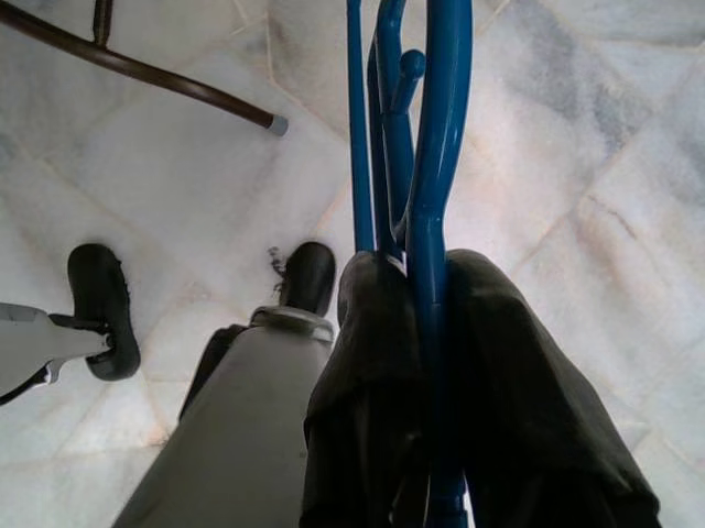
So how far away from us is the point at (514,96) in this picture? Approximately 62.2 centimetres
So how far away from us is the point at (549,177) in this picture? Approximately 63.2 centimetres
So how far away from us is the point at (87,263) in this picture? Approximately 59.9 centimetres
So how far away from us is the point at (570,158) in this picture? Approximately 63.1 centimetres
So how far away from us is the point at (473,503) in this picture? Approximately 6.1 centimetres
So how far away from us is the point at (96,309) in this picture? Approximately 59.3 centimetres
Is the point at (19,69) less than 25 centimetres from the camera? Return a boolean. False
